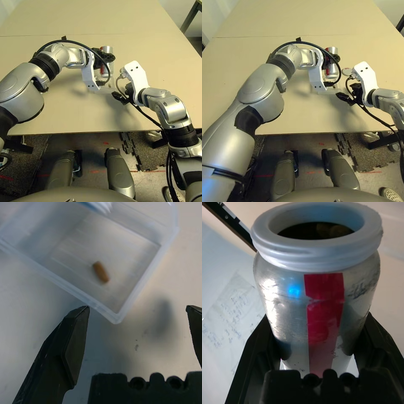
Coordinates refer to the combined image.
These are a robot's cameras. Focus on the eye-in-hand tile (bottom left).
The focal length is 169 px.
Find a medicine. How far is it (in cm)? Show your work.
Location: (101, 272)
Edge pixels: (95, 262), (106, 282)
Size in pixels = √((106 − 95)² + (282 − 262)²) = 23 px
Physical size ≈ 2.3 cm
Depth = focal length × physical size ÷ size in pixels = 169 × 2.3 ÷ 23 = 16.9 cm
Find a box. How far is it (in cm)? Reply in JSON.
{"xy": [132, 263], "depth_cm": 17.0}
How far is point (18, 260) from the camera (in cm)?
17.8
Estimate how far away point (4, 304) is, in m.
0.16
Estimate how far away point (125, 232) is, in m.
0.18
